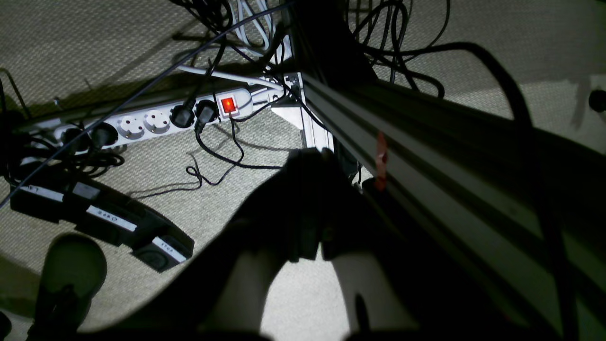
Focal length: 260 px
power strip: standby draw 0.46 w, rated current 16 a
So how far away from us is the floor located at (155, 48) in this picture?
0.470 meters
How far is the surface at (208, 64) from where the picture was taken?
0.483 meters
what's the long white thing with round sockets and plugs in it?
a power strip
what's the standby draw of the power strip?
0.46 w
Less than 0.7 meters between the lens and the spot located at (138, 123)? True or false?
true
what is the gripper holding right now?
nothing that i can see
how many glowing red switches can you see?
there's one glowing red switch.
Depth to the surface at (190, 192), please.
0.660 meters
